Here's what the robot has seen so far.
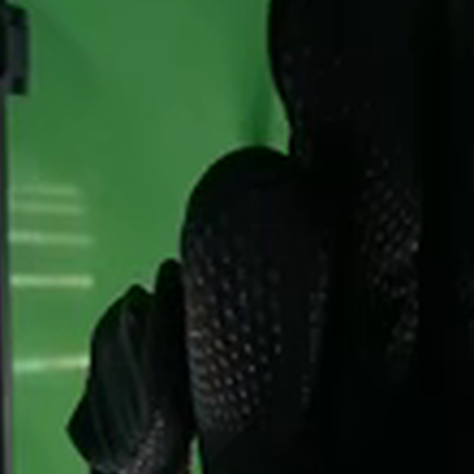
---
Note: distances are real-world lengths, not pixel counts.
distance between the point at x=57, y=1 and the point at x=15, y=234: 28.8 cm
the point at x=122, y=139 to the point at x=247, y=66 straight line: 31.7 cm
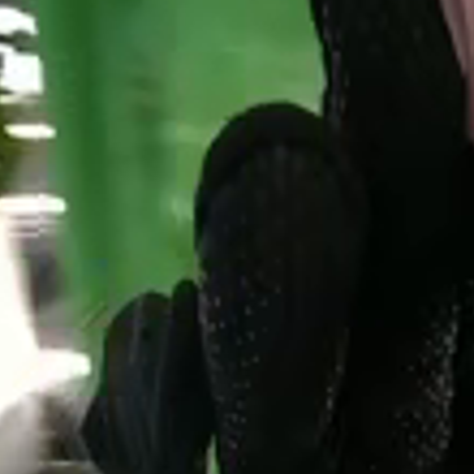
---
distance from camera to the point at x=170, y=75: 123.6 cm
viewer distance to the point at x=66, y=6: 125.2 cm
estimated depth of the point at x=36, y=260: 347.6 cm
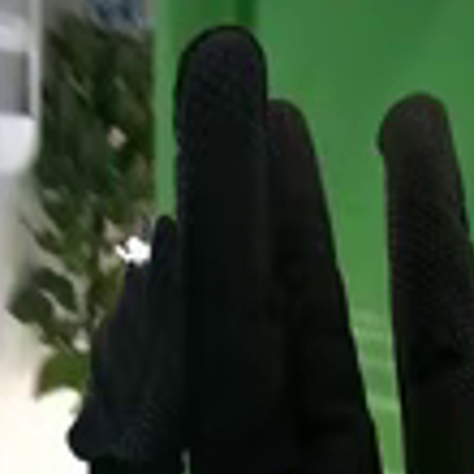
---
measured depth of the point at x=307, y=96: 120.8 cm
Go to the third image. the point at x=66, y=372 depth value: 316.3 cm
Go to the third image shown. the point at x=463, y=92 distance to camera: 104.7 cm
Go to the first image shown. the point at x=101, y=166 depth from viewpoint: 116.0 cm
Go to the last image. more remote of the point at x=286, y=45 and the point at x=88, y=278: The point at x=88, y=278
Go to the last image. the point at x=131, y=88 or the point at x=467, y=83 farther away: The point at x=131, y=88
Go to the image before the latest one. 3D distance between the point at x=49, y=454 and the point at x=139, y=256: 273.4 cm
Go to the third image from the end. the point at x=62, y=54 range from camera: 111.5 cm
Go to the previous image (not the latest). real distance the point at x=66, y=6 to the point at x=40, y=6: 5.9 cm
